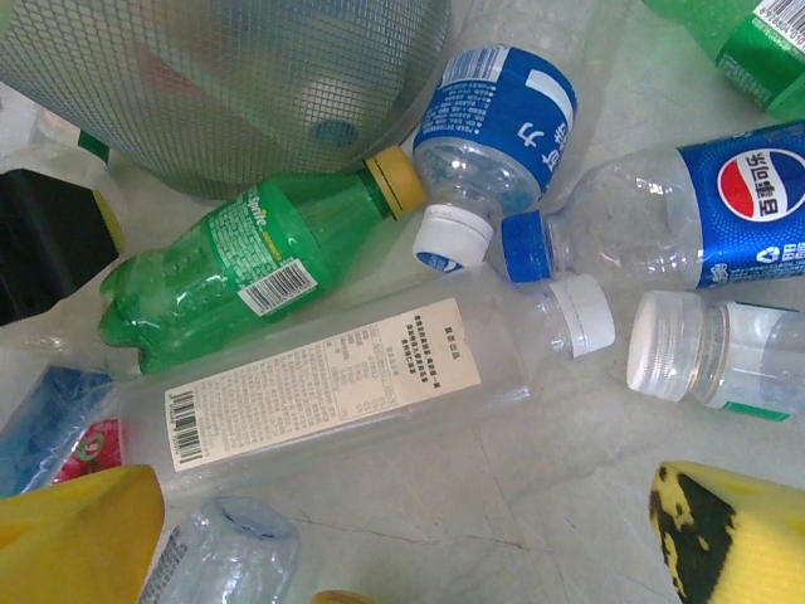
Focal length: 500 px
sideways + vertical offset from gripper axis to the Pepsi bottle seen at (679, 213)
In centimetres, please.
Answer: 10.0 cm right / 2.4 cm up
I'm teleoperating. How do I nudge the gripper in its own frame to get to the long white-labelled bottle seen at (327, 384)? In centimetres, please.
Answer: 2.8 cm left / 3.8 cm down / 8.7 cm forward
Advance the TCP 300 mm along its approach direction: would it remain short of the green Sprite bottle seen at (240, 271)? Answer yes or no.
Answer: No
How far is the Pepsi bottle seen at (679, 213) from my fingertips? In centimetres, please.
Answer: 14.7 cm
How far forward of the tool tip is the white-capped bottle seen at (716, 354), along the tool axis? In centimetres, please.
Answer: 7.9 cm
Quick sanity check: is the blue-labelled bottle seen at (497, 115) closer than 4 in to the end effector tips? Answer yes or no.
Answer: No
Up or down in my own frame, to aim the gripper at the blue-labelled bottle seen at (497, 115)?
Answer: Up
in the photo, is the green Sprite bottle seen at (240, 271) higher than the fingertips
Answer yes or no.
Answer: Yes
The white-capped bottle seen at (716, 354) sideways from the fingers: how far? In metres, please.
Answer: 0.110 m right
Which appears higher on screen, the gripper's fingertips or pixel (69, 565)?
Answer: The gripper's fingertips
